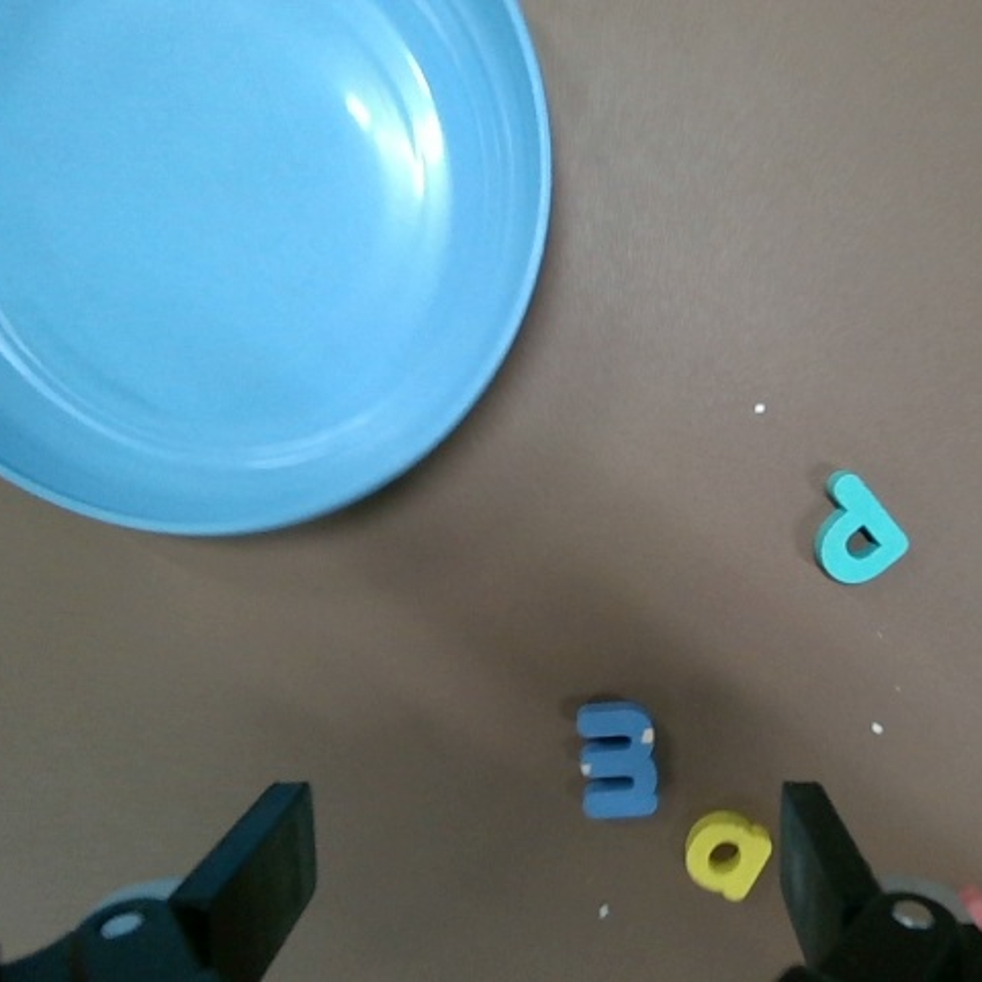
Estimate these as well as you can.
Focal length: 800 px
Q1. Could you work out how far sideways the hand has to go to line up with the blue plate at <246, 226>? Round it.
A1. Estimate: 9 centimetres to the left.

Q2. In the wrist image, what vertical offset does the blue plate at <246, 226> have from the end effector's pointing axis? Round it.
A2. That's 14 centimetres up, gripper frame.

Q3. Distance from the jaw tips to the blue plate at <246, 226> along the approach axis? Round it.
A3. 8 centimetres ahead.

